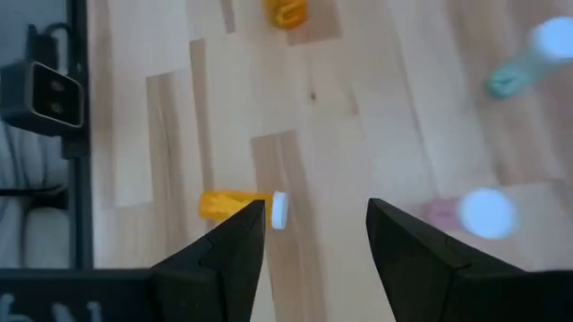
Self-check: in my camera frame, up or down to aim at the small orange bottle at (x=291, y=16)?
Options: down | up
up
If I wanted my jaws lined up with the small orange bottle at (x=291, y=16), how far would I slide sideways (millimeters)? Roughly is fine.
10 millimeters left
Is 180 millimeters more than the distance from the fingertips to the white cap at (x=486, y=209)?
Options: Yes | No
Yes
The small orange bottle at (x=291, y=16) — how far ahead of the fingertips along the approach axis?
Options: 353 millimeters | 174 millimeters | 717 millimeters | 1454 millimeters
174 millimeters
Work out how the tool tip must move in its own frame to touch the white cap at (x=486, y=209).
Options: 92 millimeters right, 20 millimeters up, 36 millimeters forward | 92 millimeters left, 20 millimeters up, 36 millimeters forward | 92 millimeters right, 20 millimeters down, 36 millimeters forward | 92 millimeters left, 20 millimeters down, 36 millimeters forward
92 millimeters right, 20 millimeters down, 36 millimeters forward
